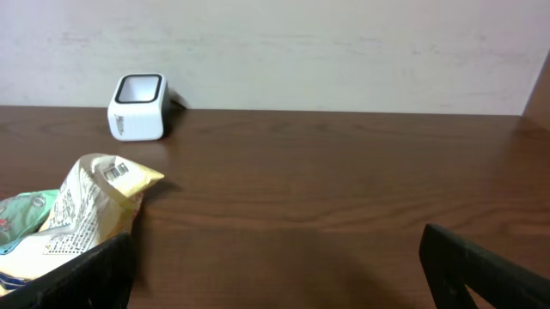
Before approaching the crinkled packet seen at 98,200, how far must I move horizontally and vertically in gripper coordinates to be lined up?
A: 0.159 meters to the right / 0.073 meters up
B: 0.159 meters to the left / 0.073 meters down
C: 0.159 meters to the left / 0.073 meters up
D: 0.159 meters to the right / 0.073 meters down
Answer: B
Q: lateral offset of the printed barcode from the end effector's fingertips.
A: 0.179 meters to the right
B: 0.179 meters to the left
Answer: B
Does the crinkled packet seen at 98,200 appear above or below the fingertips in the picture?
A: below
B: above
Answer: B
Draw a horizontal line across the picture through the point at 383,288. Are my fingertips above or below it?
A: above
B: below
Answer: A
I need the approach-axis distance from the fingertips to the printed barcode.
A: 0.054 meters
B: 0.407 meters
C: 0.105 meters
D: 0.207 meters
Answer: D
